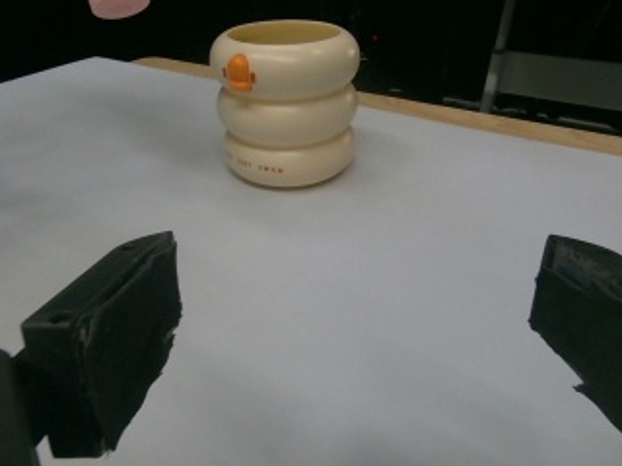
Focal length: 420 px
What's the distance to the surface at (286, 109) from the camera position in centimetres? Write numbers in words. twenty-seven centimetres
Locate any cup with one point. (286, 99)
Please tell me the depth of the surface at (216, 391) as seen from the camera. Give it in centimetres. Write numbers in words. eighteen centimetres
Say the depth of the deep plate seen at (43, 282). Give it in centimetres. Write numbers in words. not in frame
